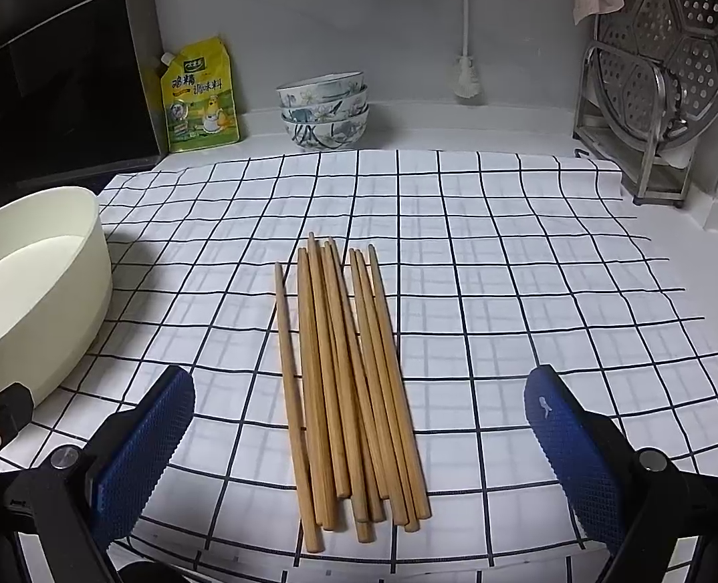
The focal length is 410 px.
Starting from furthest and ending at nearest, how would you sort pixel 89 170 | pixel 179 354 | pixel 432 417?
pixel 89 170
pixel 179 354
pixel 432 417

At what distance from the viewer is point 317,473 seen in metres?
0.204

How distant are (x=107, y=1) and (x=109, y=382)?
539mm

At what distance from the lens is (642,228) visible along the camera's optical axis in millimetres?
354

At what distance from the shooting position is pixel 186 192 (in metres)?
0.463

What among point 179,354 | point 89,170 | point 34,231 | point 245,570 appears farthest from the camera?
point 89,170

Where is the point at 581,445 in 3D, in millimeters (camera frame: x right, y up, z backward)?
(48, -34, -75)

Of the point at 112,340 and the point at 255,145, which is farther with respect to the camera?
the point at 255,145

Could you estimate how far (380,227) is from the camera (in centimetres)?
38.7

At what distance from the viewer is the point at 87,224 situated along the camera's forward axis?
35.2cm

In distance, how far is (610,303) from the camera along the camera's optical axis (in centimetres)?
28.6

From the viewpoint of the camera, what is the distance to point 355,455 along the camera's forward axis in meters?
0.209

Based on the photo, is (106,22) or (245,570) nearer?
(245,570)

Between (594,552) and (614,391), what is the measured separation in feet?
0.367

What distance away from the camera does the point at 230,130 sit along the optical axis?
1.920 feet

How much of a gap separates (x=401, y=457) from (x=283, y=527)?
7.3 centimetres

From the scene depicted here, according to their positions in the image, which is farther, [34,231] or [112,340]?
[34,231]

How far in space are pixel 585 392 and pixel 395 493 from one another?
0.138 meters

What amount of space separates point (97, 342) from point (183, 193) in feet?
0.775

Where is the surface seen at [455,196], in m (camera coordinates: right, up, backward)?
(0.103, 0.100, -0.421)

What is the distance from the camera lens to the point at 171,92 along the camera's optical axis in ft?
1.820

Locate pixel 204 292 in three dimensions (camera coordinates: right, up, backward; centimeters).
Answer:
(-12.9, -0.2, -32.9)

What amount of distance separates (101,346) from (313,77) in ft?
1.569
